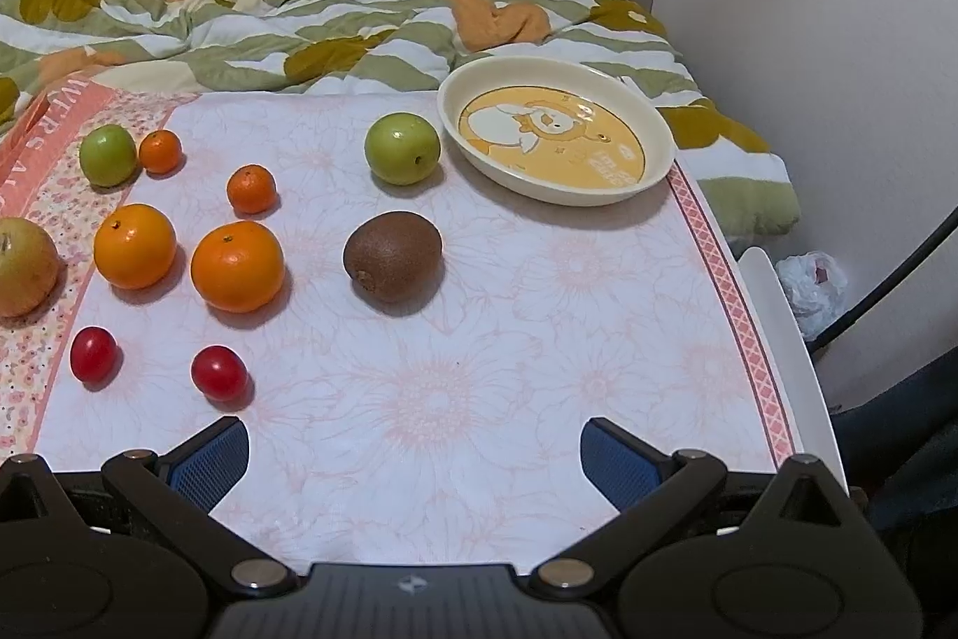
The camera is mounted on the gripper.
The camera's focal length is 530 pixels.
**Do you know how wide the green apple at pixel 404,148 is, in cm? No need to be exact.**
5 cm

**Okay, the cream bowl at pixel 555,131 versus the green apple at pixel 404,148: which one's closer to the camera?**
The green apple

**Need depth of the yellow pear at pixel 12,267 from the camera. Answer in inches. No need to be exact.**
11 in

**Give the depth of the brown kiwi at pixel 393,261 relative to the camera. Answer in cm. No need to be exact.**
30 cm

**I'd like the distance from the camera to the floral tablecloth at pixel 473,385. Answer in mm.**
289 mm

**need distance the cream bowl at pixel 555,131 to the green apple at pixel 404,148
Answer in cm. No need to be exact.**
15 cm

